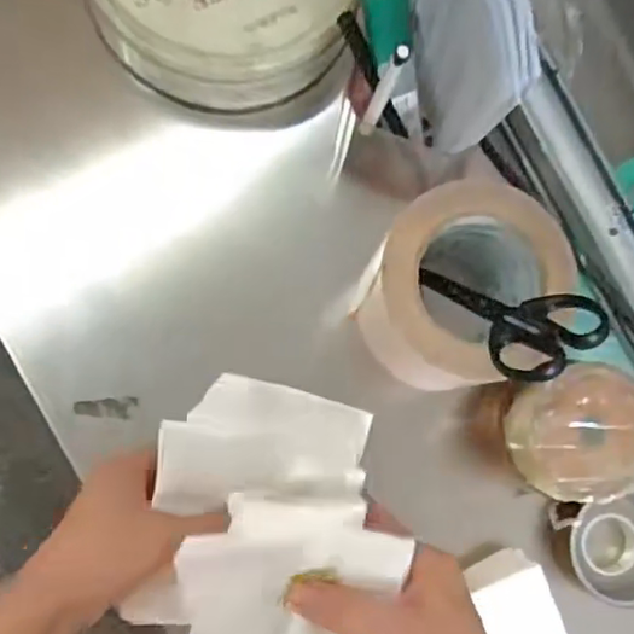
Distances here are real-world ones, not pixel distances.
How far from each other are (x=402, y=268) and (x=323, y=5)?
18.7 cm

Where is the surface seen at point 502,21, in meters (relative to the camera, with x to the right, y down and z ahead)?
(0.096, -0.150, 0.401)

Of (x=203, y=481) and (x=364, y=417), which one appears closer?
(x=203, y=481)

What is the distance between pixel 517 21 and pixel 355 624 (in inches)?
12.91

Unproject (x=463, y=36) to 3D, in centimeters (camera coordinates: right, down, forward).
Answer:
(8.1, -15.2, 42.9)

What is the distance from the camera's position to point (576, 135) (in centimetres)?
53.2

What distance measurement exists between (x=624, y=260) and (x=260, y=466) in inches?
11.35

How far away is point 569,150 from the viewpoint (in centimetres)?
52.9

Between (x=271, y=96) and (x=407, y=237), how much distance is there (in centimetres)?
17.4

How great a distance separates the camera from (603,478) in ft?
1.422

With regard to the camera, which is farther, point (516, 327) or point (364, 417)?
point (364, 417)

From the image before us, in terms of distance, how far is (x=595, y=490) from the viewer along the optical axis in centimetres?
43.5

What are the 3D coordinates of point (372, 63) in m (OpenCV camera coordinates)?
(0.034, -0.149, 0.464)

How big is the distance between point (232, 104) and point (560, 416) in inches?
12.18

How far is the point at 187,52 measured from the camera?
493 millimetres

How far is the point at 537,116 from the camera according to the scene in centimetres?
53.3

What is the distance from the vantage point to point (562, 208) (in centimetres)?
53.1

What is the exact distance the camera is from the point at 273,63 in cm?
50.1

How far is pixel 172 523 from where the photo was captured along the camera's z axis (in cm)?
40.4

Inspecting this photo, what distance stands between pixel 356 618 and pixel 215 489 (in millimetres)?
105
